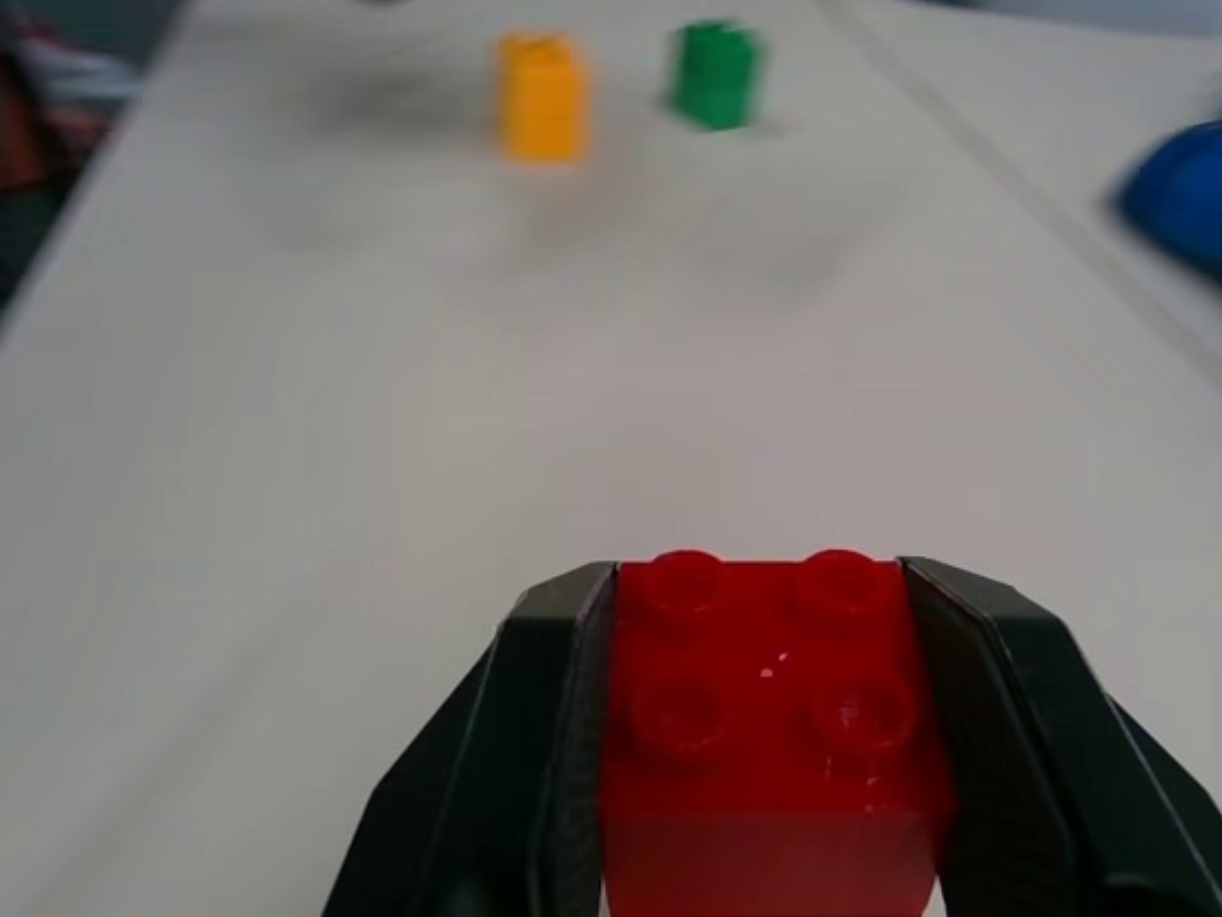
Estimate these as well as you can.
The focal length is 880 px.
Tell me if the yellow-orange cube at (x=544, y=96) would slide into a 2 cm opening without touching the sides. No.
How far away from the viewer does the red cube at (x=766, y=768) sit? Roughly 7.6 cm.
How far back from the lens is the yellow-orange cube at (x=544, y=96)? Roughly 33.4 cm.
